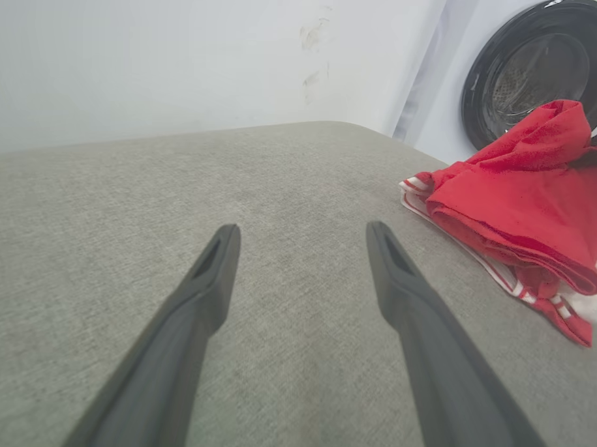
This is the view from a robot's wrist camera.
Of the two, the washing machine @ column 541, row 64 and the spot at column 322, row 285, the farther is the washing machine @ column 541, row 64.
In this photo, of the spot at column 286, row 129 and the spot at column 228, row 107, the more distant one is the spot at column 228, row 107.
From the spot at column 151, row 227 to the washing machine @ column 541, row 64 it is 111.0 cm.
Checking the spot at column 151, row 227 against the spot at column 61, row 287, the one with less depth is the spot at column 61, row 287.
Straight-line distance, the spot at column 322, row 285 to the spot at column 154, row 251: 9.9 cm.
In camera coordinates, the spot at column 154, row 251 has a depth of 18.8 cm.
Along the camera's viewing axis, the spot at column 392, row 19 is 77.8 cm out.
